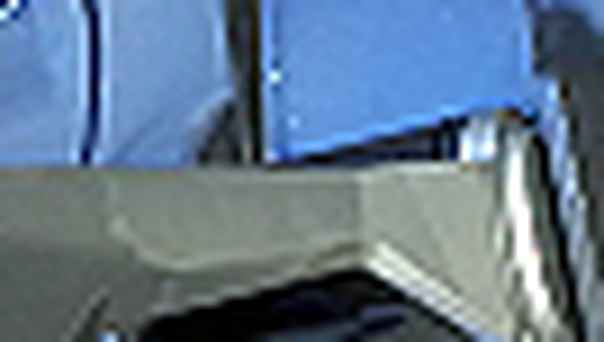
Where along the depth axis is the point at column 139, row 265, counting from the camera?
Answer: 169 mm
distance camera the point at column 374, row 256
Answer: 260 mm
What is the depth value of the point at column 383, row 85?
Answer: 491 mm
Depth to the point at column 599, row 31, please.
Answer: 402 mm
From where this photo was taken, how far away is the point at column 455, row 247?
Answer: 300 mm
